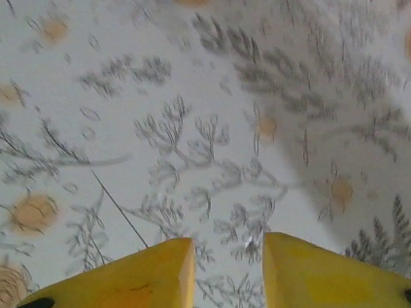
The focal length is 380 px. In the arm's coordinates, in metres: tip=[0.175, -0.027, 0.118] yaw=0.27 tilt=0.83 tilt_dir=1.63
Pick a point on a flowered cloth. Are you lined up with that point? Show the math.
Flowered cloth: at (199, 76)
Going straight down, the gripper lands at: (182, 256)
Error right in the image ≈ 0.008 m
Error up in the image ≈ 0.103 m
Image right, in the arm's axes = (cos(yaw), sin(yaw)) = (cos(0.27), sin(0.27)) = (0.964, 0.267)
Image up, in the arm's axes = (-sin(yaw), cos(yaw)) = (-0.267, 0.964)
Move = error right × image right + error up × image up = 0.008 × (0.964, 0.267) + 0.103 × (-0.267, 0.964) = (-0.020, 0.101) m
Goal = tip + move = (0.175, -0.027) + (-0.020, 0.101) = (0.155, 0.074) m
Distance to move = √((-0.020)² + 0.101²) = 0.103 m
Lined up (within 0.02 m)? 0.103 ≥ 0.02, so no
